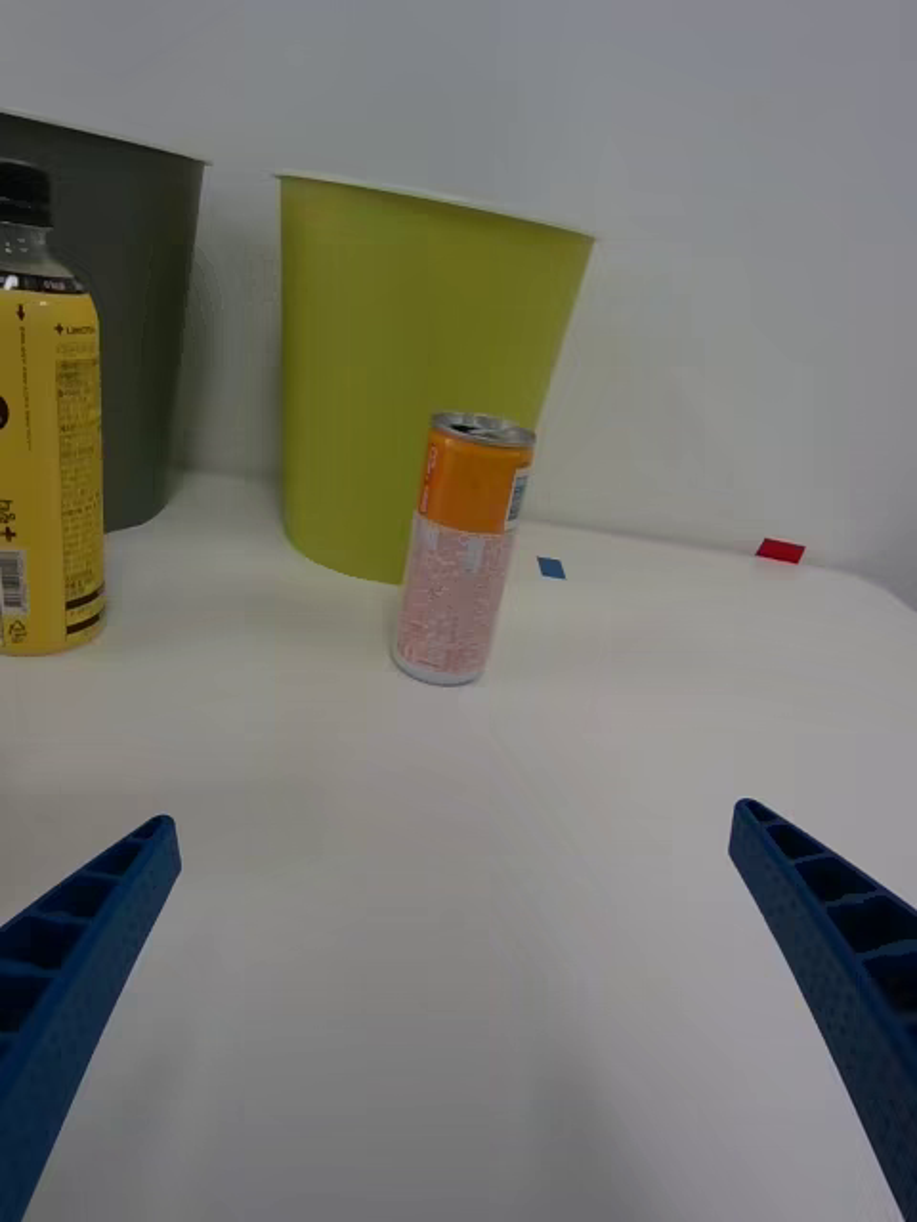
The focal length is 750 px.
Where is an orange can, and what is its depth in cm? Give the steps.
Pixel: (461, 548)
Edges: (436, 685), (485, 416)
Size in pixels = sqrt((485 - 436)^2 + (685 - 416)^2) = 273 px
True size ≈ 14.0 cm
Distance = focal length * true size / size in pixels = 750 * 14.0 / 273 = 38.5 cm
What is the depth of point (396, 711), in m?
0.37
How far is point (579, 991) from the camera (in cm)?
24.5
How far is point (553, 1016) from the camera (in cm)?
23.4
